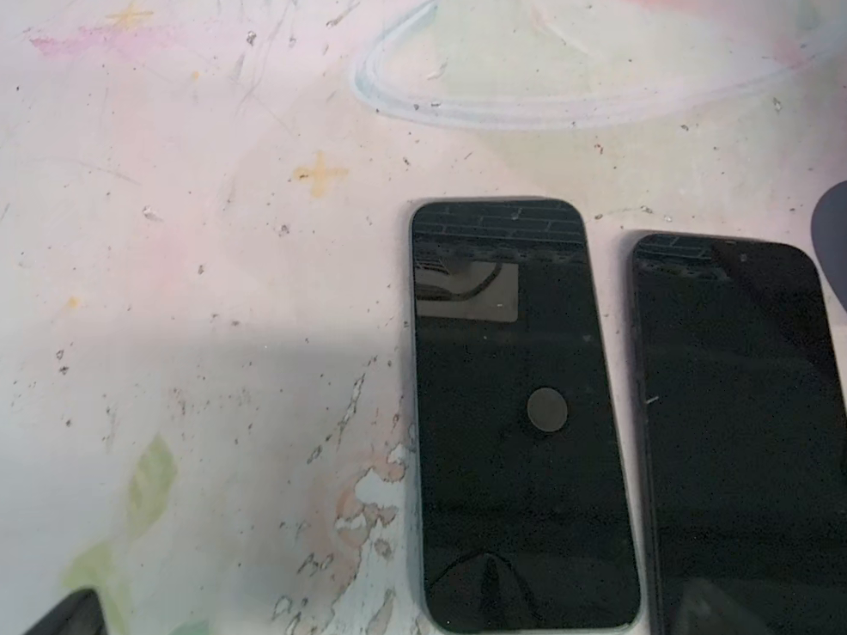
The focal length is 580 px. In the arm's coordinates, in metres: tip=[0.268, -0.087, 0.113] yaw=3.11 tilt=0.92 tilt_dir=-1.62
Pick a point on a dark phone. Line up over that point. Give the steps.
Dark phone: pixel (748, 452)
Where the gripper would land: (372, 594)
Error right in the image ≈ 0.135 m
Error up in the image ≈ 0.041 m
Image right, in the arm's axes = (cos(yaw), sin(yaw)) = (cos(3.11), sin(3.11)) = (-1.000, 0.032)
Image up, in the arm's axes = (-sin(yaw), cos(yaw)) = (-0.032, -1.000)
Move = error right * image right + error up * image up = 0.135 * (-1.000, 0.032) + 0.041 * (-0.032, -1.000) = (-0.136, -0.037) m
New position = tip + move = (0.268, -0.087) + (-0.136, -0.037) = (0.132, -0.124) m
Length of the move = sqrt((-0.136)^2 + (-0.037)^2) = 0.141 m
Lined up before moving (within 0.02 m)? 0.141 >= 0.02, so no
